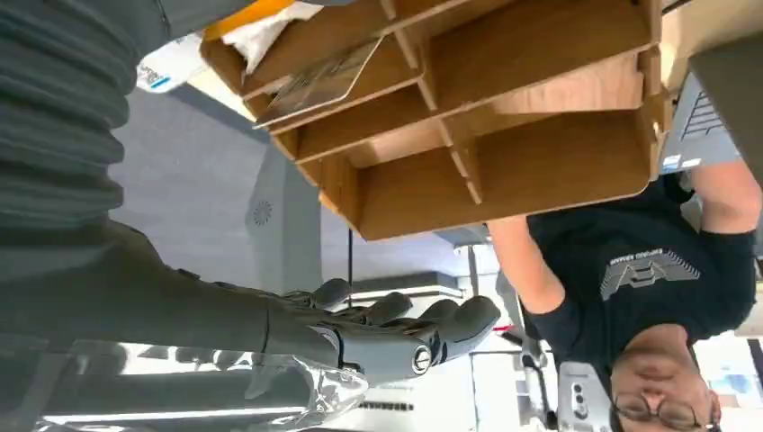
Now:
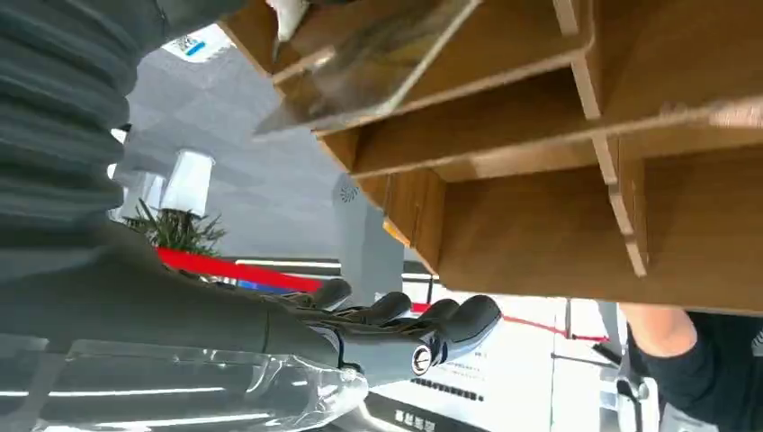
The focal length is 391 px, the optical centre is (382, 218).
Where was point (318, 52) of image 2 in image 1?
[277, 80]
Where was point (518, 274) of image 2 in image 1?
[412, 219]
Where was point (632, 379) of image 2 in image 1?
[532, 350]
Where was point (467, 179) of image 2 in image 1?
[370, 165]
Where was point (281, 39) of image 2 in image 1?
[247, 72]
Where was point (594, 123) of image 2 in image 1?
[434, 113]
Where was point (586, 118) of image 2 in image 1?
[430, 110]
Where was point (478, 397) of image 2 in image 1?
[408, 406]
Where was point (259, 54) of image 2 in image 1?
[234, 80]
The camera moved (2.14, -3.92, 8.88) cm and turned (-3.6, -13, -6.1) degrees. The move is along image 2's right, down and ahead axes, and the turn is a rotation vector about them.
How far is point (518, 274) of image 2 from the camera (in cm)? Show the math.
Same point in image 1: (412, 219)
Lens distortion: small
Corrected for the turn = (412, 219) rotated by (3.6, 13, 6.1) degrees = (505, 202)
Shift in y = 202 - 274 = -72 px
Pixels from centre = 202 - 218 = -16 px
Depth = (focal length × move down - pixels from centre × move ahead) / shift = (391 × (-3.92) - (-16) × 8.88) / (-72) = (-1532.72 - (-142.08)) / (-72) = -1390.64 / (-72) = 19.3 cm
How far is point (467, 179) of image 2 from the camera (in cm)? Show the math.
Same point in image 1: (370, 165)
Lens distortion: small
Corrected for the turn = (370, 165) rotated by (3.6, 13, 6.1) degrees = (467, 142)
Shift in y = 142 - 179 = -37 px
Pixels from centre = 142 - 218 = -76 px
Depth = (focal length × move down - pixels from centre × move ahead) / shift = (391 × (-3.92) - (-76) × 8.88) / (-37) = (-1532.72 - (-674.88)) / (-37) = -857.84 / (-37) = 23.2 cm
